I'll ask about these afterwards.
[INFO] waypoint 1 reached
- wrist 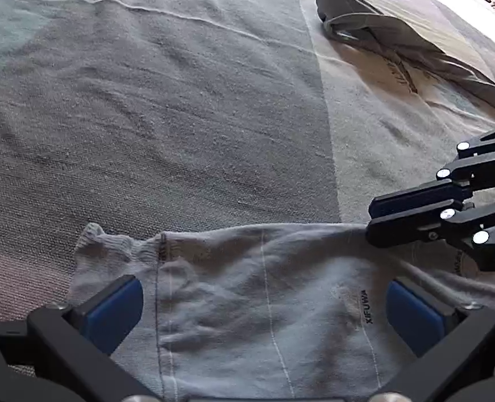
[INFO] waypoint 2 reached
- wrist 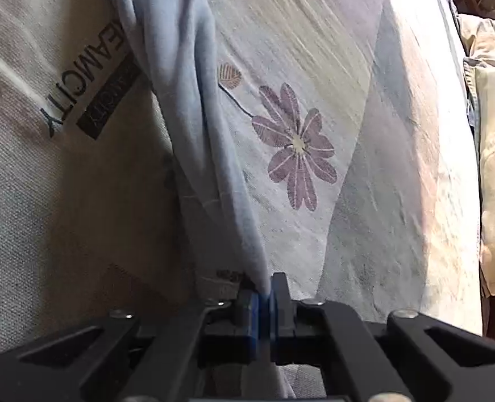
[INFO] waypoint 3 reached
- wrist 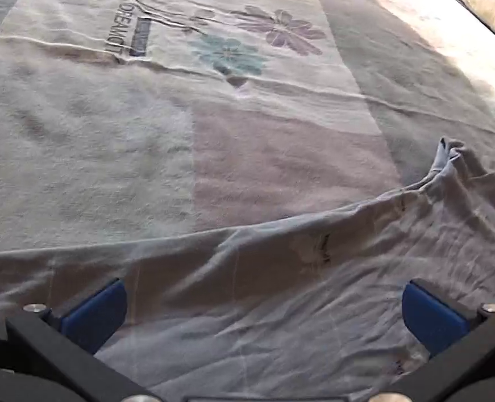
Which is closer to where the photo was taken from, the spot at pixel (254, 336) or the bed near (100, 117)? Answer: The spot at pixel (254, 336).
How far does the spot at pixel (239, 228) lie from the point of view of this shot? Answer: 22.9 cm.
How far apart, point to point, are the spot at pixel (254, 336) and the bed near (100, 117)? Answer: 17.0 cm.
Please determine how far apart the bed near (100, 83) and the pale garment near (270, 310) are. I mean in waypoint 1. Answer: 18.2 cm.
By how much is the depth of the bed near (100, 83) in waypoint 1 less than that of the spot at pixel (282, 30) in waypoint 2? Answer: 8.9 cm.
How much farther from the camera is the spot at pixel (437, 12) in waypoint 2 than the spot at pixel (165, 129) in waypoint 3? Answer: 69.4 cm.
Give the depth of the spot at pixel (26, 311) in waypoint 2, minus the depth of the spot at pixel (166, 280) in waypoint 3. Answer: -3.9 cm.
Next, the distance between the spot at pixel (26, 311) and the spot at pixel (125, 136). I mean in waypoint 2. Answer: 10.4 cm.
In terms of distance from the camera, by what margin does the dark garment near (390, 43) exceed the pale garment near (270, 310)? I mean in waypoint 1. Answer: 26.4 cm.
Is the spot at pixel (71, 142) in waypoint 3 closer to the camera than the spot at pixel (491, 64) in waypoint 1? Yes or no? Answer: Yes.
